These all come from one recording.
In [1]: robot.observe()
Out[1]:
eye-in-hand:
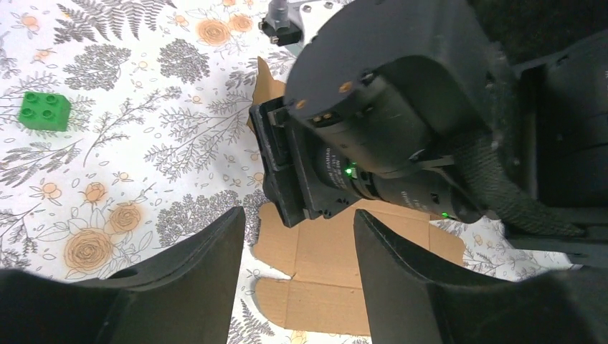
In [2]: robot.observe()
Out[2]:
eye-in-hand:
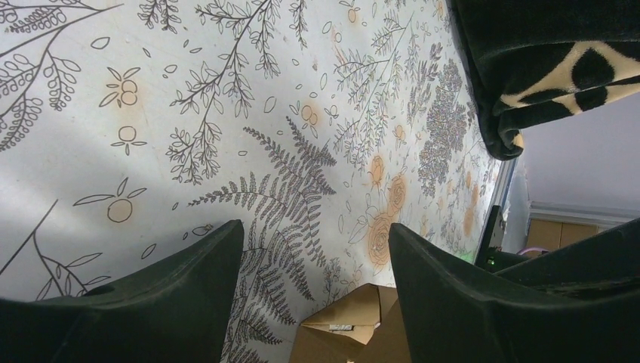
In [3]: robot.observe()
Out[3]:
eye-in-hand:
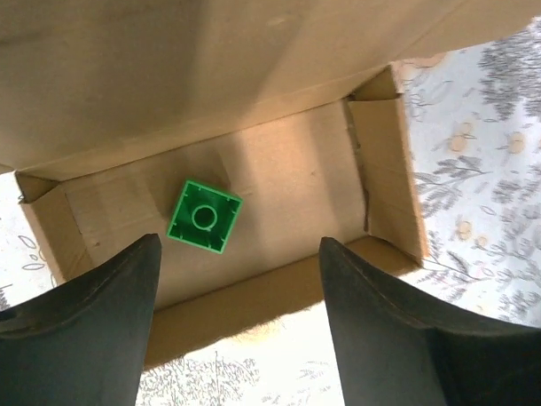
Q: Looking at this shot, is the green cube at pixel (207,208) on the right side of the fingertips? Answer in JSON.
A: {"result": false}
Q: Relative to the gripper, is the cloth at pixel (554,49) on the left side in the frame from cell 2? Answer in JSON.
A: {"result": false}
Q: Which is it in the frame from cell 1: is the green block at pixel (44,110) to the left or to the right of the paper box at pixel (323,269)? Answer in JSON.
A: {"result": "left"}
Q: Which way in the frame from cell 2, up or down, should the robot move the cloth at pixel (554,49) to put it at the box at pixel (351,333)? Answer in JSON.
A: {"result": "down"}
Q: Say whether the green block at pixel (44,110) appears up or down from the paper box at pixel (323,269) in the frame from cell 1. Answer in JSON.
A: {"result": "up"}
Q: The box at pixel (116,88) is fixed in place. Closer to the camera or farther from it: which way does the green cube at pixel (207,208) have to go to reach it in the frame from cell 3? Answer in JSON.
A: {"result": "closer"}
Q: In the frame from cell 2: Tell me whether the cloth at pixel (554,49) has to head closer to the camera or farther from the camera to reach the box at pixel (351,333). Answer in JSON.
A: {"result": "closer"}
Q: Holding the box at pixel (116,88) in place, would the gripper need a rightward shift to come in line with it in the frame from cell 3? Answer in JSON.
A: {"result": false}
